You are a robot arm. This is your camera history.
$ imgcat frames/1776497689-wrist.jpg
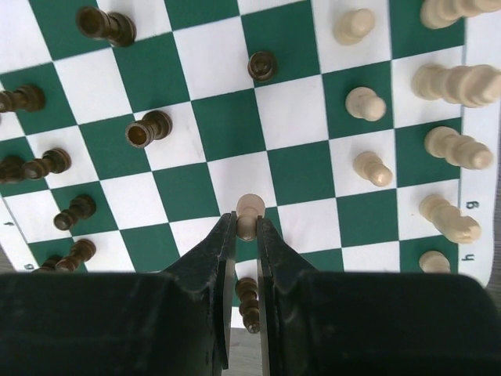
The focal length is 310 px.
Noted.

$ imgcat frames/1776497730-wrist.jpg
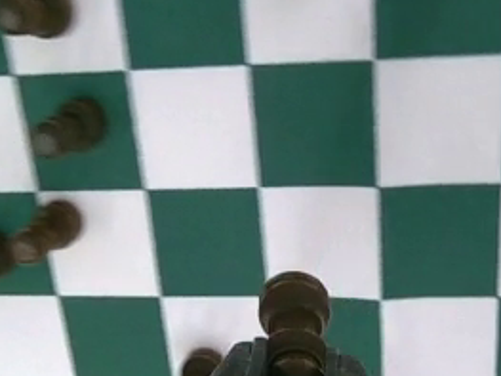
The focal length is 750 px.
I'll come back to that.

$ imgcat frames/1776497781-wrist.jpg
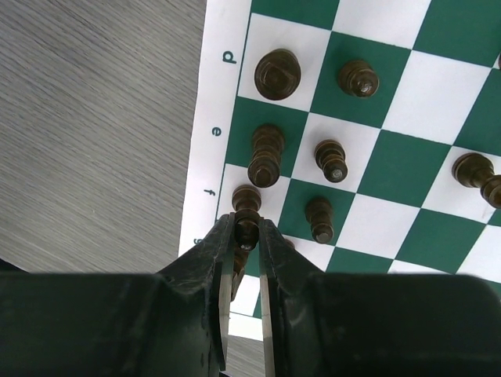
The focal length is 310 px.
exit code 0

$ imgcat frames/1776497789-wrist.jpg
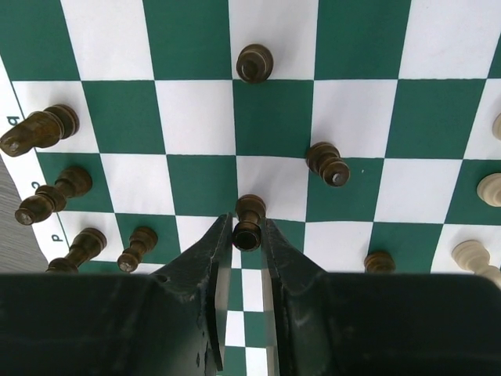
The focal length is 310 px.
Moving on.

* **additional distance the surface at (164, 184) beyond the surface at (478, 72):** 3.8 centimeters.
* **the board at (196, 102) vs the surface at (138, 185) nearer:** The board at (196, 102).
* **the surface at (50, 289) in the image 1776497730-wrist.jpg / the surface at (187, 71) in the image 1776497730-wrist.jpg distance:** 9.1 centimeters.
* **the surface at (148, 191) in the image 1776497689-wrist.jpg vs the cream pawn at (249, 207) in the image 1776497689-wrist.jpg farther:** The surface at (148, 191) in the image 1776497689-wrist.jpg.
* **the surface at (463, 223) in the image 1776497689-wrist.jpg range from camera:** 15.6 centimeters.
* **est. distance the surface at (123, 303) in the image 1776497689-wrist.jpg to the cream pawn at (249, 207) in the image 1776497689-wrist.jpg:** 12.3 centimeters.
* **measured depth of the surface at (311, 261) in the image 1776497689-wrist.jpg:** 20.9 centimeters.
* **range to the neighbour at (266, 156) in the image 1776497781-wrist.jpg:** 12.3 centimeters.
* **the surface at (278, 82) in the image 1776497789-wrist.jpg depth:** 13.8 centimeters.
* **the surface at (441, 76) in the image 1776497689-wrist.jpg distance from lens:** 13.7 centimeters.
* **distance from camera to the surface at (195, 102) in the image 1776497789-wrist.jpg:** 14.6 centimeters.
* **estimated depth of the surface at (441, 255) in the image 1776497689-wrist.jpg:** 19.5 centimeters.
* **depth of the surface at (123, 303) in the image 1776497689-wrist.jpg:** 3.2 centimeters.
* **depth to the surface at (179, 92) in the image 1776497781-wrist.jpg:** 15.5 centimeters.
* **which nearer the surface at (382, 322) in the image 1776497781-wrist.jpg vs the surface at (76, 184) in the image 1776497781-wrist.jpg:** The surface at (382, 322) in the image 1776497781-wrist.jpg.
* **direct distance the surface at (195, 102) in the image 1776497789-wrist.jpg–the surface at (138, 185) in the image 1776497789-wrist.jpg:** 5.8 centimeters.
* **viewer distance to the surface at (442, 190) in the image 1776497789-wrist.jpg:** 15.4 centimeters.
